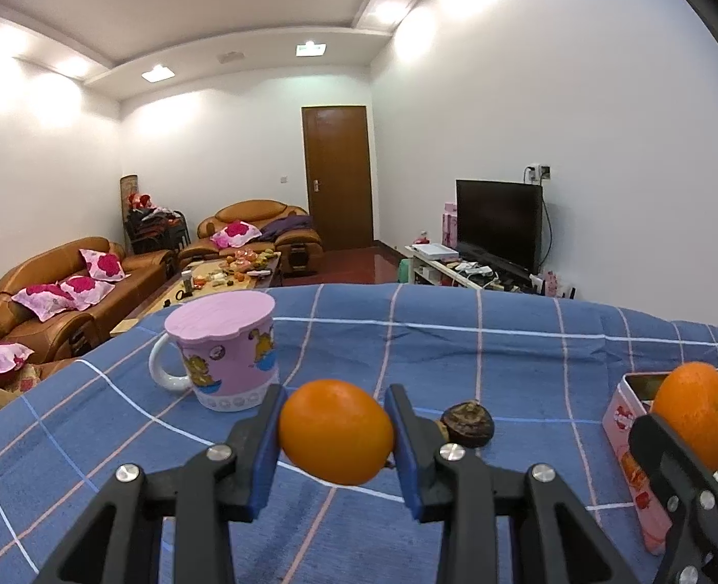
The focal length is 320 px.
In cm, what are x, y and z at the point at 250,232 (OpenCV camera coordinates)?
(-116.7, -66.1, 323.9)

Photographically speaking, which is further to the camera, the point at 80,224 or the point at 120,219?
the point at 120,219

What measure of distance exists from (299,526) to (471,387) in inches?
7.31

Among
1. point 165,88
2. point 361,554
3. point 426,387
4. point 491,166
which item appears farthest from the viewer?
point 165,88

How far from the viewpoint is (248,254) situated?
2.086 meters

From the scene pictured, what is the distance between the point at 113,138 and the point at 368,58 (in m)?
3.694

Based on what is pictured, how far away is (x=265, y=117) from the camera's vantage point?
3.625m

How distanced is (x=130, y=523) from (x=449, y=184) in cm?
264.2

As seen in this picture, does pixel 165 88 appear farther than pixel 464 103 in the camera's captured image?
Yes

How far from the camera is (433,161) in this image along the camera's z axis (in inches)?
101.89

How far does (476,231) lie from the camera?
1851 millimetres

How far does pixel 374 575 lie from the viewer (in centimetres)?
11.3

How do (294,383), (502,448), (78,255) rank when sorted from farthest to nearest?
(78,255) → (294,383) → (502,448)

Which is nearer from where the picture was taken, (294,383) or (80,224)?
(294,383)

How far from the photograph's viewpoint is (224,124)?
351.3 centimetres

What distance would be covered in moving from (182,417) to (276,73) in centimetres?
462.2

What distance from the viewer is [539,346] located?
0.265 meters

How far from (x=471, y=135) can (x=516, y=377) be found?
219.0cm

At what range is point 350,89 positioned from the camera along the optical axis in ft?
12.357

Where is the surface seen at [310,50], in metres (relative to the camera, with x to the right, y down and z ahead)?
(-0.532, -3.100, 3.101)

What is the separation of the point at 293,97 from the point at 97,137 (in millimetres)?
2722

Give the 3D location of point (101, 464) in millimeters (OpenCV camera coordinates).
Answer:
(-202, 134, 156)

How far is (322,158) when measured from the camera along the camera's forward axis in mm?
3975
